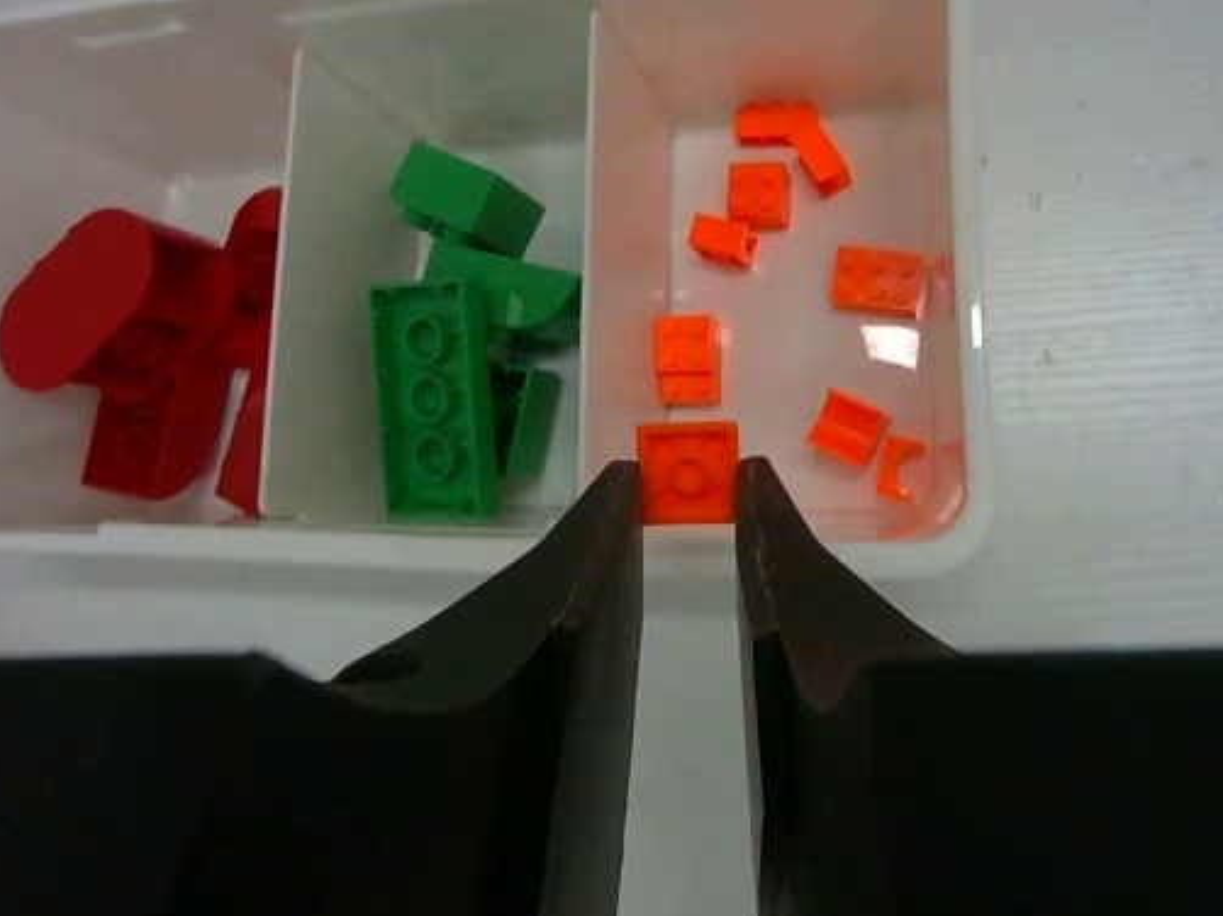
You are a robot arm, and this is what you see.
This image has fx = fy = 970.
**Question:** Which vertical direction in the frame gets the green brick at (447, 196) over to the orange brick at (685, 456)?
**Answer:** down

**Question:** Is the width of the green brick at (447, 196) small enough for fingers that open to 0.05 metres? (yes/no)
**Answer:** yes

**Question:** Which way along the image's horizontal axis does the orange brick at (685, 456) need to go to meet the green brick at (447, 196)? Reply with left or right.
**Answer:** left

